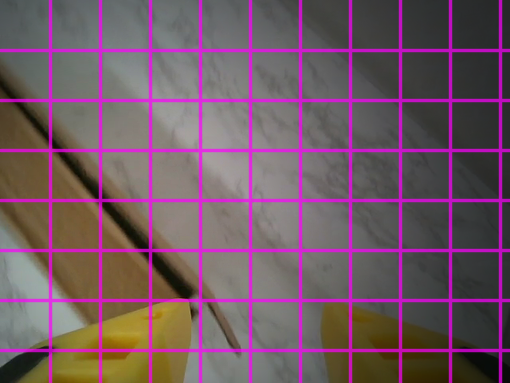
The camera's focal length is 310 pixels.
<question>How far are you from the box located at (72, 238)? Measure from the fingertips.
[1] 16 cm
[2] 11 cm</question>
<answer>[1]</answer>
